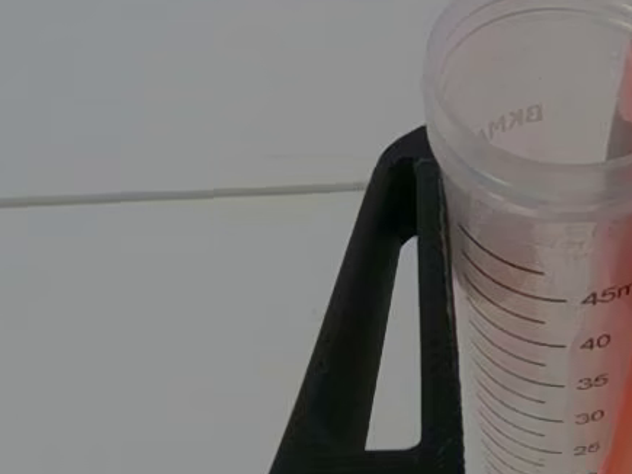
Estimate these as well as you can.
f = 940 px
Question: What's the range from the camera to the spot at (359,122)? Roughly is fine.
Answer: 44 cm

Question: which is nearer, the spot at (138,464) or the spot at (108,169)
Answer: the spot at (138,464)

Question: I wonder if the spot at (160,271) is further away from the camera than the spot at (0,61). Write 1 for yes and 0 for no.
Answer: 0

